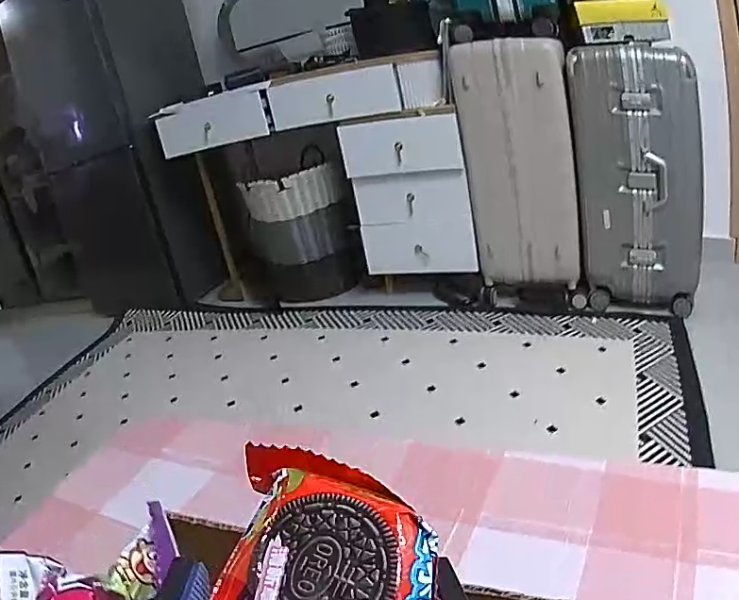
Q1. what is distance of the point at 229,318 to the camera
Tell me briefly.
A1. It's roughly 7.6 ft from the lens.

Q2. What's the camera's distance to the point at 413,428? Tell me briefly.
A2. Approximately 4.7 ft.

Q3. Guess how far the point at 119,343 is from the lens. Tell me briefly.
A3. 7.7 ft or so.

